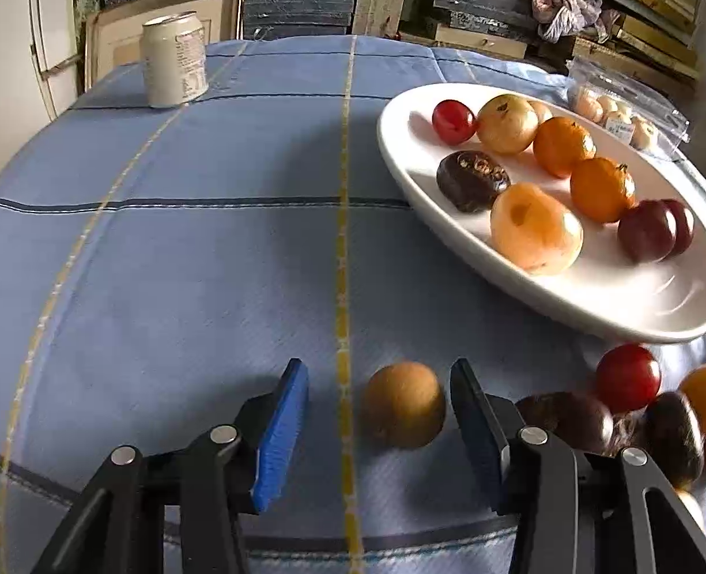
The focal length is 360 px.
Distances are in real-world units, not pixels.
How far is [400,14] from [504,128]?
1.141 meters

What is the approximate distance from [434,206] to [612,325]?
3.33 inches

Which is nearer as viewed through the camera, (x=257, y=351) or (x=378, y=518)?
(x=378, y=518)

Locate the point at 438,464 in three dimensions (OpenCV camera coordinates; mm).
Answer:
(29, 63, 112)

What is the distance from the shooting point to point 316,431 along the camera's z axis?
11.8 cm

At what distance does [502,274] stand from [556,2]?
135.1 centimetres

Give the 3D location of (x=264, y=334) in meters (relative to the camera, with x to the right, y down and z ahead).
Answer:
(-0.036, 0.019, 0.141)

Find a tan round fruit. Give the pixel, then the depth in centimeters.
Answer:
[404,403], 10.3 centimeters

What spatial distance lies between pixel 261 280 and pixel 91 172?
18.7 centimetres

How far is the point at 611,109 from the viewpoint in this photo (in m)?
0.327

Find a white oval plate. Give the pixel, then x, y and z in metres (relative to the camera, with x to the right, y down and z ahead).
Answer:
[638, 311], at (0.154, 0.015, 0.147)

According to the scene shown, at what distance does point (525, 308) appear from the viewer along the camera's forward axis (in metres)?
0.155

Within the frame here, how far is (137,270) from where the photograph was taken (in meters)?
0.156

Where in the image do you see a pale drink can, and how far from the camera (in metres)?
[174, 60], 0.240 metres

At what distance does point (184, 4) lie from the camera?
78.9 centimetres

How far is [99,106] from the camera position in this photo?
28.0 centimetres

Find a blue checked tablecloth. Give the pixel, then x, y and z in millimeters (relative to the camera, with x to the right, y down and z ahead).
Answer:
(177, 259), at (-88, -13, 162)

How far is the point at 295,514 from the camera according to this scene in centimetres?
9.9

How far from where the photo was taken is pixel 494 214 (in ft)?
0.478

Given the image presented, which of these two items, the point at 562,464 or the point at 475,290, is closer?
the point at 562,464

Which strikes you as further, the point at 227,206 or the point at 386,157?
the point at 227,206
